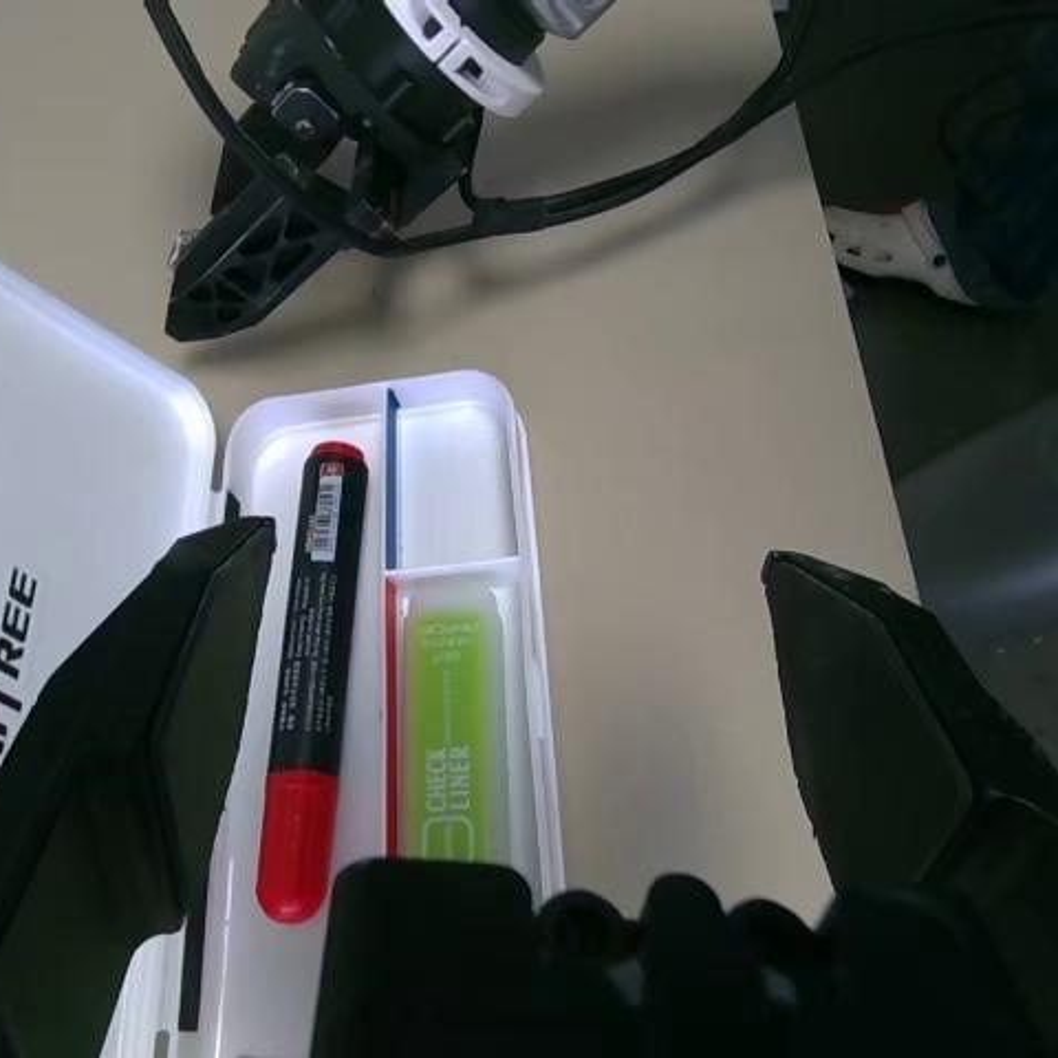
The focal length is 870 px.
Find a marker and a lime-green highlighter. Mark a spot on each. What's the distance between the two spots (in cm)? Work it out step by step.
Marker: at (307, 748), depth ~ 20.4 cm
Lime-green highlighter: at (452, 655), depth ~ 21.1 cm
Offset across the image ~ 4.0 cm
Depth offset = 21.1 - 20.4 = 0.7 cm
Straight-line distance = sqrt(offset across the image**2 + depth offset**2) = sqrt(4.0**2 + 0.7**2) = 4.1 cm
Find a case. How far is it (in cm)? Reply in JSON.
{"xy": [23, 446], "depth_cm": 20.1}
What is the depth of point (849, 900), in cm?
6.3
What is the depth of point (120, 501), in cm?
22.1
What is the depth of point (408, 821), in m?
0.195
